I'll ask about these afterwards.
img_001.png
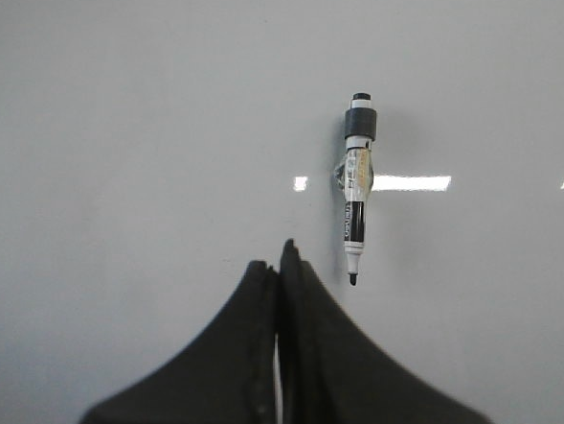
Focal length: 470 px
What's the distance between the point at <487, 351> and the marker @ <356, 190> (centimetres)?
roughly 15.8 centimeters
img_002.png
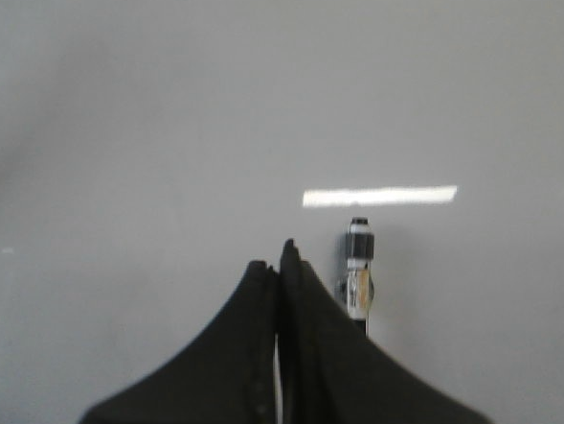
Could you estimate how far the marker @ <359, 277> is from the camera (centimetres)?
roughly 36.8 centimeters
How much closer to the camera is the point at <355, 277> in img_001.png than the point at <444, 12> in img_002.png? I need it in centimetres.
7.0 centimeters
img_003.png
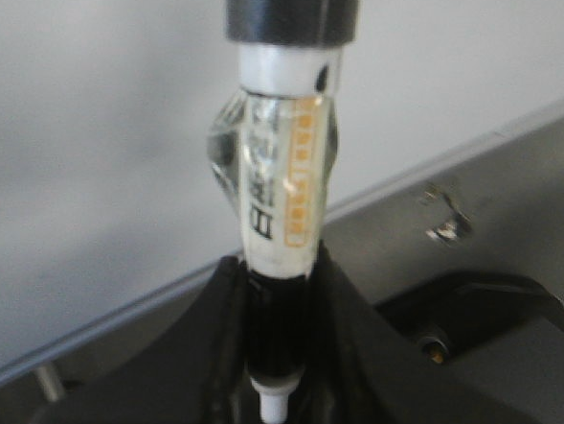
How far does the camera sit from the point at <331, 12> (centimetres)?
roughly 7.5 centimeters
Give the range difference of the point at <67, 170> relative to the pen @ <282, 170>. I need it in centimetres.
roughly 8.7 centimeters
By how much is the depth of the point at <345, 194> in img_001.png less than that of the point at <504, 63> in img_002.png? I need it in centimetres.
6.4 centimeters
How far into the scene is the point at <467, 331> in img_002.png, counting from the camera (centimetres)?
roughly 39.5 centimeters
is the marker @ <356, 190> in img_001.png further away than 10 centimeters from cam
yes
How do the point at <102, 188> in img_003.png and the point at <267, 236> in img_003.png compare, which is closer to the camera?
the point at <267, 236> in img_003.png
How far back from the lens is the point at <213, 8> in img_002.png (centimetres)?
roughly 39.6 centimeters
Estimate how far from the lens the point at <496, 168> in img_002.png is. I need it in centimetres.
roughly 39.9 centimeters
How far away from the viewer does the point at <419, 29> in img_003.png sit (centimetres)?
roughly 18.9 centimeters
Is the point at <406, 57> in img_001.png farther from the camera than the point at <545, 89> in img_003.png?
yes
